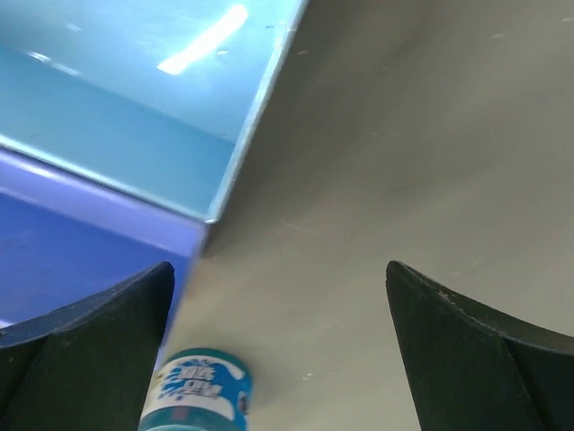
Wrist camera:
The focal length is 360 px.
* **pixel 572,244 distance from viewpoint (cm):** 19.0
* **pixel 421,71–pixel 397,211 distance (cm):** 6.7
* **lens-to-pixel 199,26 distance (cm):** 14.6
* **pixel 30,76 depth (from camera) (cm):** 15.8
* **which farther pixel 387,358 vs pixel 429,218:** pixel 387,358
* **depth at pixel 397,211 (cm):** 18.3
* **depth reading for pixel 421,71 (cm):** 15.2
